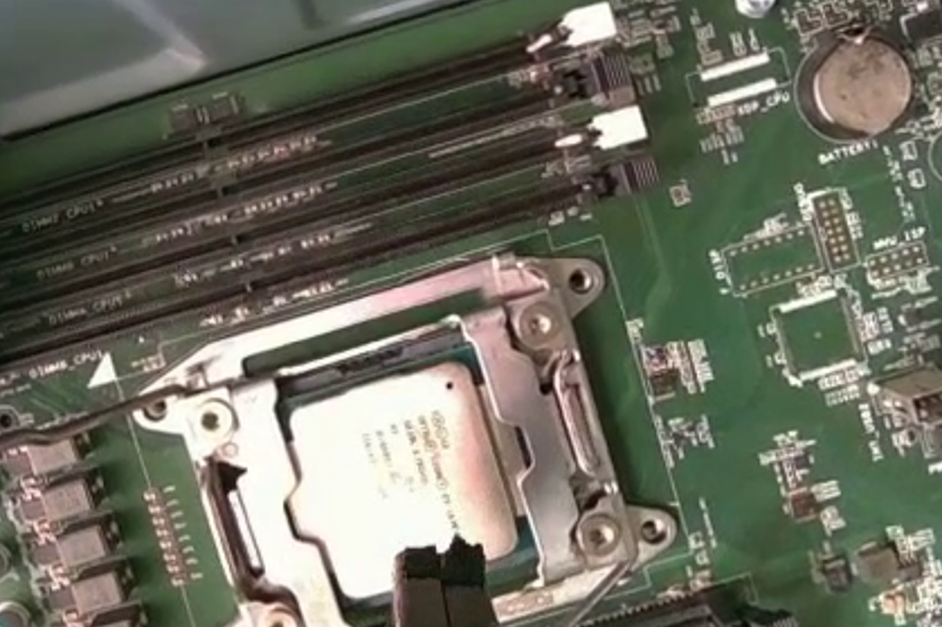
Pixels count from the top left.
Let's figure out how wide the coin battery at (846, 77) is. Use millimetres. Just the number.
23

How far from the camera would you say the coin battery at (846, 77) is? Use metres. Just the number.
0.181

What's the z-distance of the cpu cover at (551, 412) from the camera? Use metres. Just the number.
0.182

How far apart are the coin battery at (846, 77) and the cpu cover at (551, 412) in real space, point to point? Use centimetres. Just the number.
9.1

